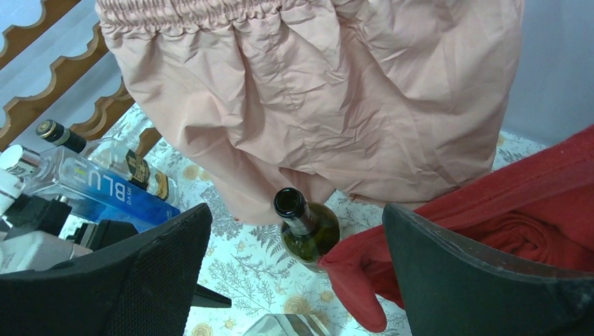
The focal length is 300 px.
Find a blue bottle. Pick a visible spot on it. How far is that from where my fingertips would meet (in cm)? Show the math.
Where the fingertips would meet: pixel (298, 208), depth ≈ 14.9 cm
Blue bottle: pixel (56, 171), depth ≈ 37.3 cm
Forward = object depth − fingertip depth = 37.3 − 14.9 = 22.4 cm
Right of the fingertips ≈ -30.3 cm
Down from the fingertips ≈ -1.8 cm
Straight-line distance = √(forward² + right² + down²) = √(22.4² + (-30.3)² + (-1.8)²) = 37.7 cm
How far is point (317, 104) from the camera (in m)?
0.367
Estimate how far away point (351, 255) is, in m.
0.213
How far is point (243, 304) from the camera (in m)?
0.526
